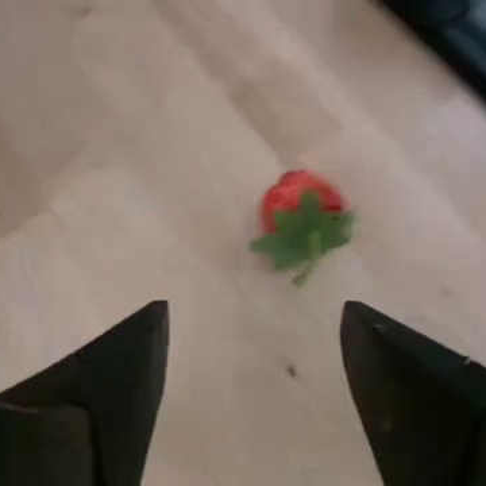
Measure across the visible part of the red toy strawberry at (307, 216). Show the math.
Physical span ≈ 3.4 cm
Opposite edges: (269, 255), (336, 188)
Span in the image = √((336 − 269)² + (255 − 188)²) = 95 px
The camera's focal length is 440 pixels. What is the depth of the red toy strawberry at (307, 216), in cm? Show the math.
Depth = focal length × physical span ÷ span in the image = 440 × 3.4 ÷ 95 = 15.7 cm
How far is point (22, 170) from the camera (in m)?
0.192
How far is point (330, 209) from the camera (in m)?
0.150
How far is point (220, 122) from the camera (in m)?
0.196
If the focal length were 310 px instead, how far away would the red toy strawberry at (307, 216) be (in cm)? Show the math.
Depth = focal length × physical span ÷ span in the image = 310 × 3.4 ÷ 95 = 11.1 cm
